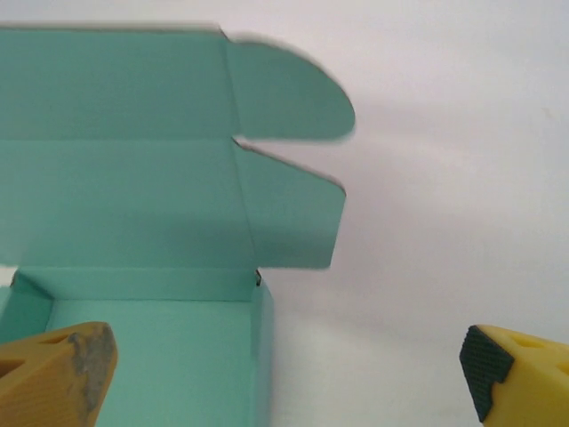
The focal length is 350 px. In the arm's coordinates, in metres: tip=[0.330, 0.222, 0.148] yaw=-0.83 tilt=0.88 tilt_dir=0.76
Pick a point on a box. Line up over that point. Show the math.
Box: at (140, 221)
Going straight down, the gripper lands at: (295, 358)
Gap right in the image ≈ -0.063 m
Gap up in the image ≈ 0.050 m
Image right, in the arm's axes = (cos(yaw), sin(yaw)) = (cos(-0.83), sin(-0.83)) = (0.675, -0.738)
Image up, in the arm's axes = (-sin(yaw), cos(yaw)) = (0.738, 0.675)
Move = gap right × image right + gap up × image up = -0.063 × (0.675, -0.738) + 0.050 × (0.738, 0.675) = (-0.006, 0.080) m
Target = tip + move = (0.330, 0.222) + (-0.006, 0.080) = (0.324, 0.302) m
Length of the move = √((-0.006)² + 0.080²) = 0.080 m
Lined up to begin with (within 0.02 m)? 0.080 ≥ 0.02, so no
